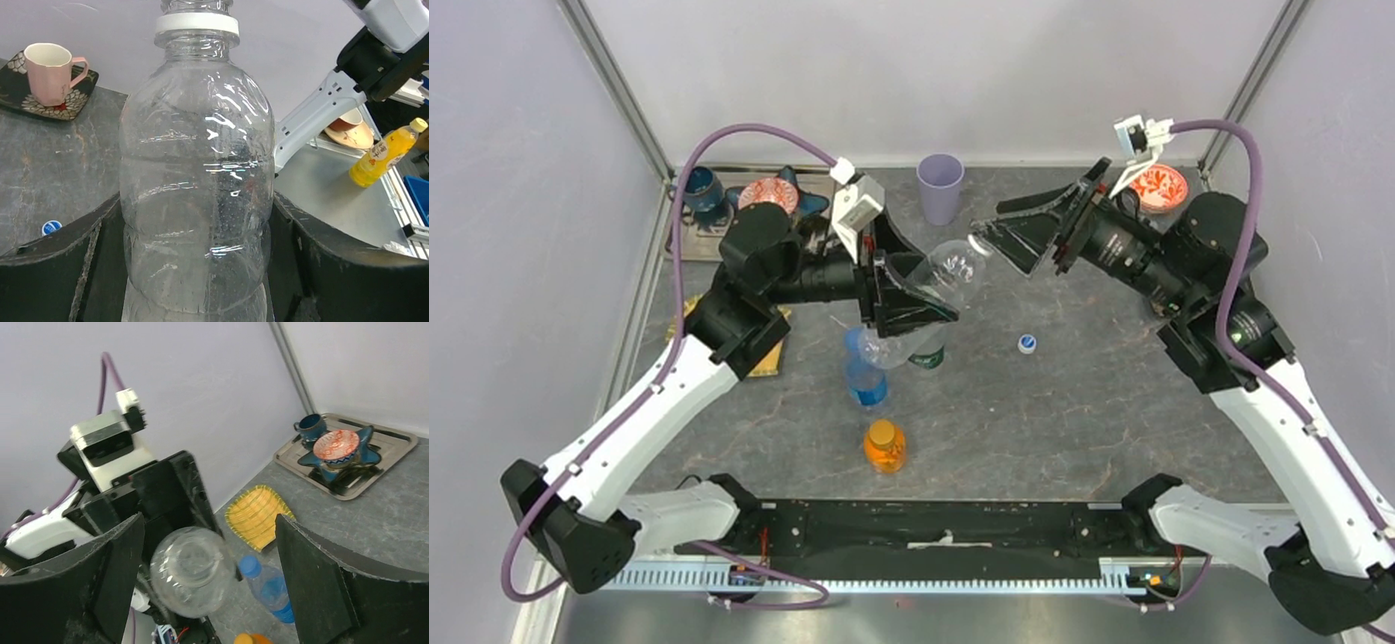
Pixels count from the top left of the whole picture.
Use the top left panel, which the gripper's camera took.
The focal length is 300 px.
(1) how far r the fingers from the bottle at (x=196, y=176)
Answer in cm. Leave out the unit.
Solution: 5.7
